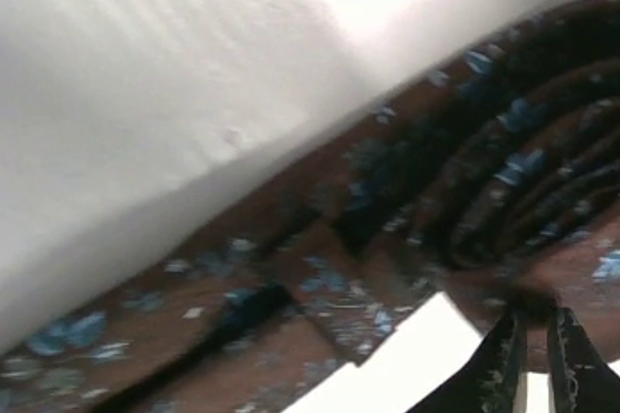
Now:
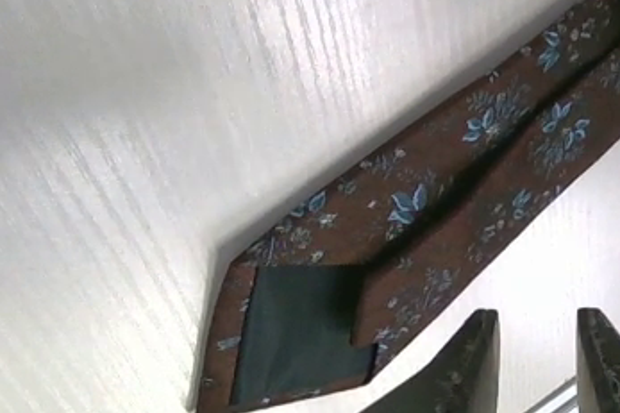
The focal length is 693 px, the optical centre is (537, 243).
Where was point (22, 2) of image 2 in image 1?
out of view
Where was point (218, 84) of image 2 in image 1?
out of view
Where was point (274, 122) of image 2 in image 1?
out of view
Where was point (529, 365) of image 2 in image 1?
out of view
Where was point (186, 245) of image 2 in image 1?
out of view
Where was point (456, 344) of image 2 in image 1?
on the gripper
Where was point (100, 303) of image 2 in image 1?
out of view
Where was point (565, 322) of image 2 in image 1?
out of view
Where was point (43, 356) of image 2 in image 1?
out of view
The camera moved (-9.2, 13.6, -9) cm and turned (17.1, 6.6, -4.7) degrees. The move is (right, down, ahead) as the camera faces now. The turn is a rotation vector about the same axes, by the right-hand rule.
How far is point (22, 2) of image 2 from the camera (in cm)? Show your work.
Same point in image 1: out of view, so can't triangulate
Estimated depth ≈ 13.5 cm
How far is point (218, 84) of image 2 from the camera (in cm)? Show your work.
Same point in image 1: out of view, so can't triangulate
Estimated depth ≈ 16.7 cm
